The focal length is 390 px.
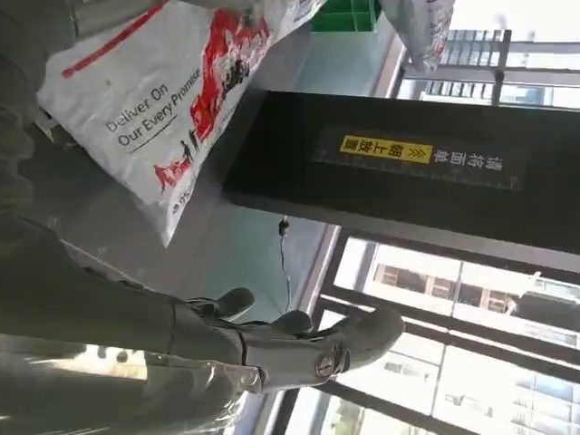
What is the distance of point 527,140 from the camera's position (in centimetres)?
33.7

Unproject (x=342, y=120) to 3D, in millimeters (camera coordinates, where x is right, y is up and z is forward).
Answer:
(55, 101, 411)

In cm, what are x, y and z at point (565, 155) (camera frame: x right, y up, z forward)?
(23.1, 5.2, 32.1)

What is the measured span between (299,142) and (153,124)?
206 mm

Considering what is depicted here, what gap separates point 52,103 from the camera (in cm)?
19.0

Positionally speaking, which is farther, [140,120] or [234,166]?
[234,166]

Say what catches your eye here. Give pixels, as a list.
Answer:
- parcel (160, 101)

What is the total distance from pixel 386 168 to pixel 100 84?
255 mm

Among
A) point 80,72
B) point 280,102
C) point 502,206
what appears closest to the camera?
point 80,72

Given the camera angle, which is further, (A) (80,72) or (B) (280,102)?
(B) (280,102)

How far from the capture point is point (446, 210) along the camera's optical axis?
0.338 m

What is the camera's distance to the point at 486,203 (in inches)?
12.89

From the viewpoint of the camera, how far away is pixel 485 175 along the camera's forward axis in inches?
13.22

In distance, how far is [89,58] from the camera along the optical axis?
18.7 cm

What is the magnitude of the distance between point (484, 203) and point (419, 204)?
0.176 ft

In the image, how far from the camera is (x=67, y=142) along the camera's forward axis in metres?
0.253

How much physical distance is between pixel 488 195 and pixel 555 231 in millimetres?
57

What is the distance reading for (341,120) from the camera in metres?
0.412
